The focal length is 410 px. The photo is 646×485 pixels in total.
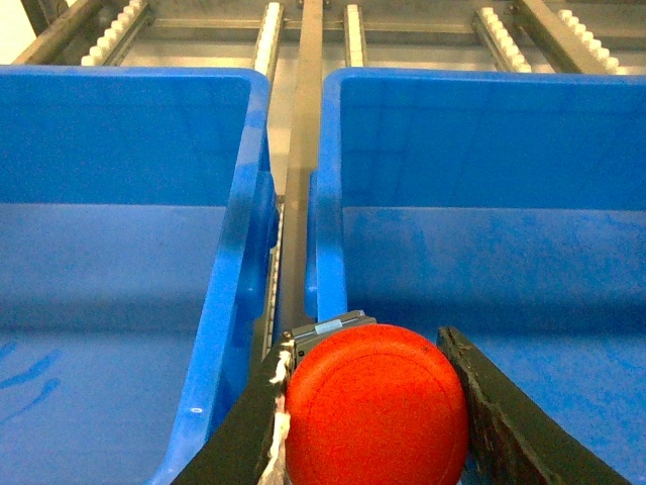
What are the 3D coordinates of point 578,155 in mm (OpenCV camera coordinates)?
(244, -100, 403)

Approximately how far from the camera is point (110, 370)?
0.346m

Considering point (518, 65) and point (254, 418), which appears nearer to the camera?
point (254, 418)

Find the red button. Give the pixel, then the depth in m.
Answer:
(375, 409), 0.077 m

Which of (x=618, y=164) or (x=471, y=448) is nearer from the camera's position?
(x=471, y=448)

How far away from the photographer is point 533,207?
46.3cm

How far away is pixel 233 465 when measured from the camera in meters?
0.062

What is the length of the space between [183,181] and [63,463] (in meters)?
0.262

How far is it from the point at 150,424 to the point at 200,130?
0.825ft

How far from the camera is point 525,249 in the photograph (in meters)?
0.434

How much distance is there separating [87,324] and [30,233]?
0.140m

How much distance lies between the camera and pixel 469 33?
866mm

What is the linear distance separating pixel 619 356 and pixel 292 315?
0.297m

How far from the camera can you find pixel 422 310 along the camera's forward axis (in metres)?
0.388

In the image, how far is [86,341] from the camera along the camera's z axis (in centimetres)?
36.2

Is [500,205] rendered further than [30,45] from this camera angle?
No

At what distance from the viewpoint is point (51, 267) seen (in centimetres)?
40.7

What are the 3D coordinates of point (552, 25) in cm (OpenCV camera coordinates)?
(41.8, -43.8, 76.9)
